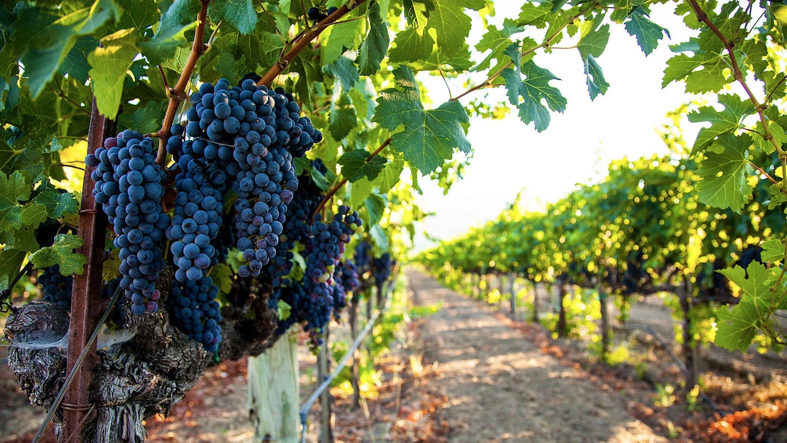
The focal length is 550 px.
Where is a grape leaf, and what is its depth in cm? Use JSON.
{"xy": [421, 124], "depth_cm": 66.9}
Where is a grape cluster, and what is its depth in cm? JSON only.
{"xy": [132, 211], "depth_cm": 54.6}
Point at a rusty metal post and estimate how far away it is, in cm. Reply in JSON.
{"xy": [84, 296], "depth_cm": 60.6}
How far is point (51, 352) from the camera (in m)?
0.61
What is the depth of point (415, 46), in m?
0.71
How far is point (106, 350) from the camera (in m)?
0.64
